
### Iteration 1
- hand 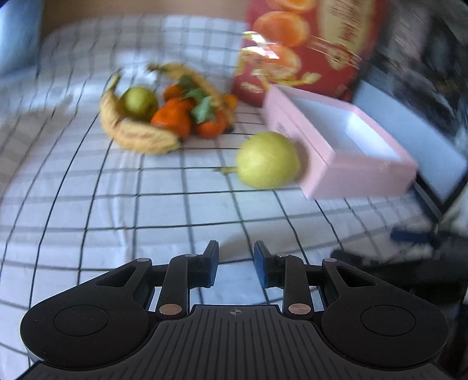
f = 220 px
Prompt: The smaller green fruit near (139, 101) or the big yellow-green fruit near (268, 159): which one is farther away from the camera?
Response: smaller green fruit


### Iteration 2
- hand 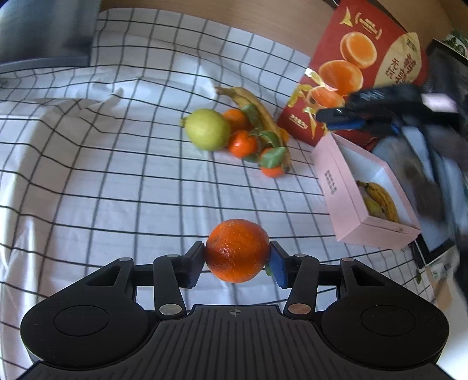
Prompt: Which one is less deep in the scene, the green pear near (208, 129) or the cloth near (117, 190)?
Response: cloth

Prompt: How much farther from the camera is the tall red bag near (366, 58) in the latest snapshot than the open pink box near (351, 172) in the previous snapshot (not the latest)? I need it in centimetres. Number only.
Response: 7.9

